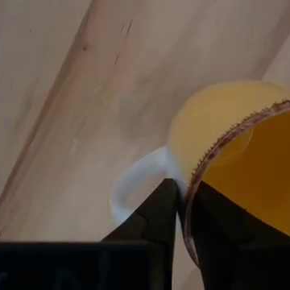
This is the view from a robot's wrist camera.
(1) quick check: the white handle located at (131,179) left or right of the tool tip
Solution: left
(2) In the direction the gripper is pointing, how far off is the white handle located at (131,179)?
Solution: 9.0cm
